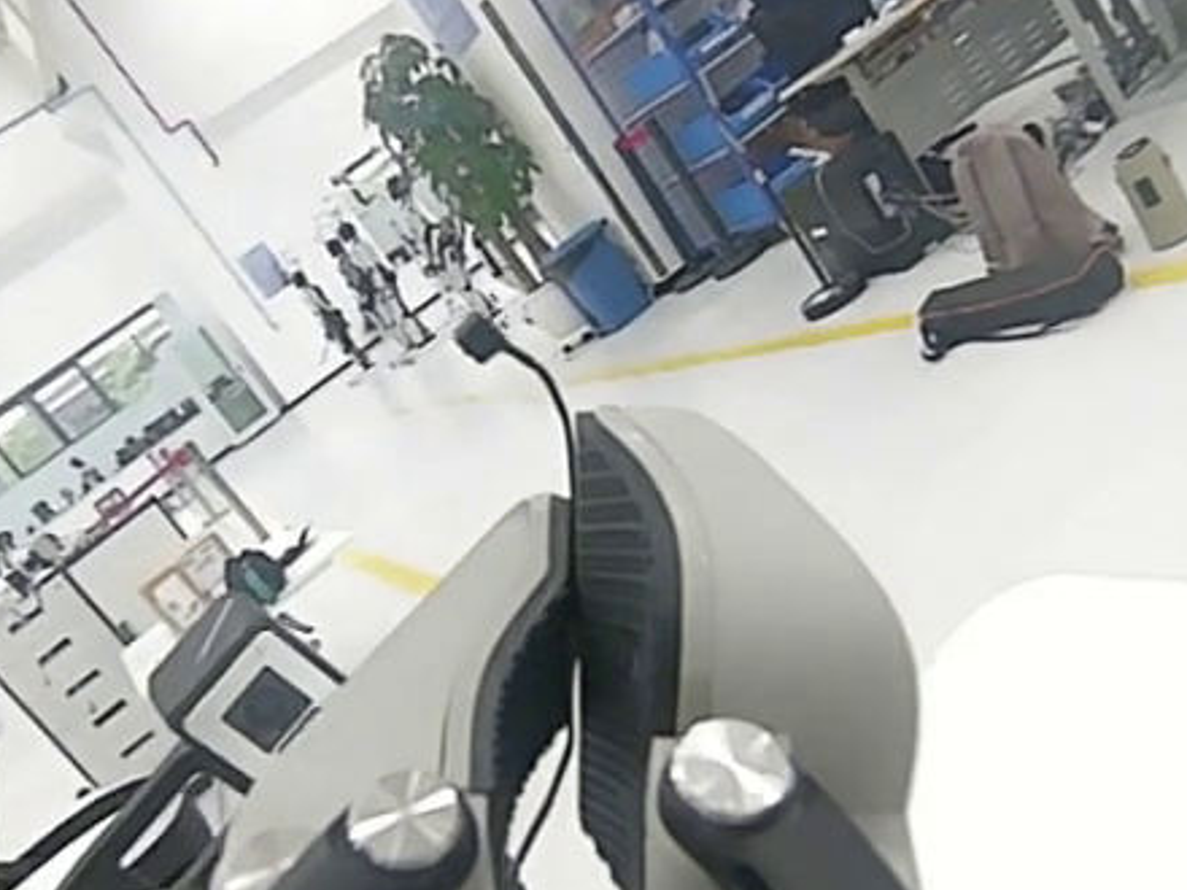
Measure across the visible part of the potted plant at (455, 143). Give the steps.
Real span: about 129.6 cm
Opposite edges: (373, 49), (547, 248)
Span in pixels = sqrt((547 - 373)^2 + (248 - 49)^2) = 264 px
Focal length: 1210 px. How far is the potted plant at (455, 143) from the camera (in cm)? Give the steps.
Depth = focal length * real span / span in pixels = 1210 * 129.6 / 264 = 594.0 cm
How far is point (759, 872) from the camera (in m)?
0.082
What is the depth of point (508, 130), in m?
5.755
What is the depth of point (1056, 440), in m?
2.471
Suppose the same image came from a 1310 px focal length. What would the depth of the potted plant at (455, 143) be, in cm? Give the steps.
Depth = focal length * real span / span in pixels = 1310 * 129.6 / 264 = 643.1 cm
